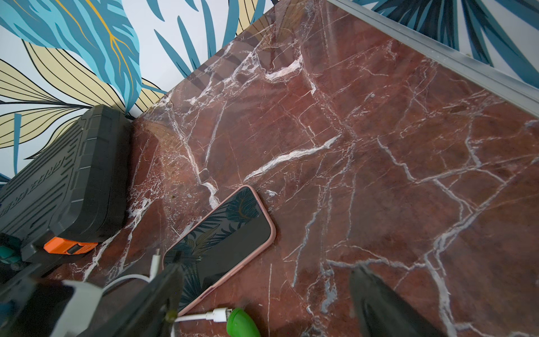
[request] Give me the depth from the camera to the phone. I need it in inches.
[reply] 8.6 inches
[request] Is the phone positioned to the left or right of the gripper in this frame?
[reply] Left
